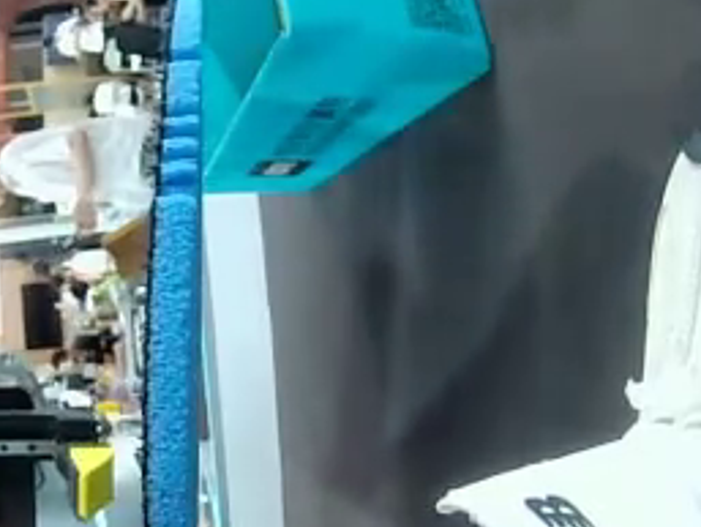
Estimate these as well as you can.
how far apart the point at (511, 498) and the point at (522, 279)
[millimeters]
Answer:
253
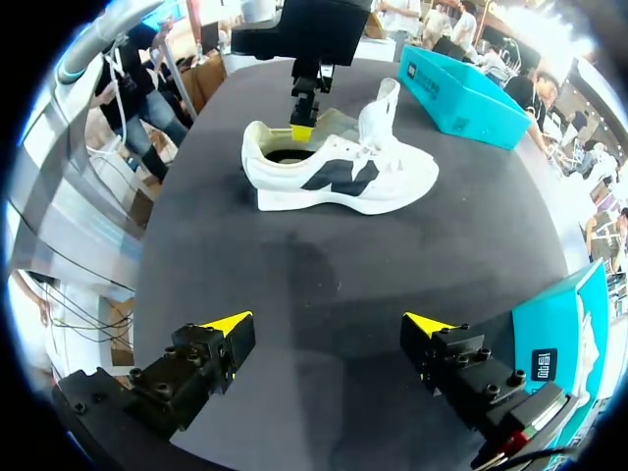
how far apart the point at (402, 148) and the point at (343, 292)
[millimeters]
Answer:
210
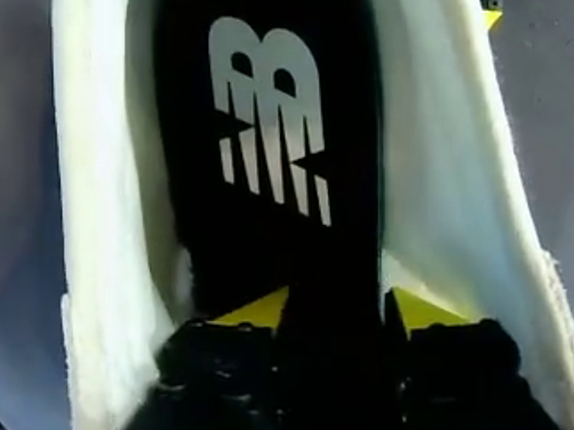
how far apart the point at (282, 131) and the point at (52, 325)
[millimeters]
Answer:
181
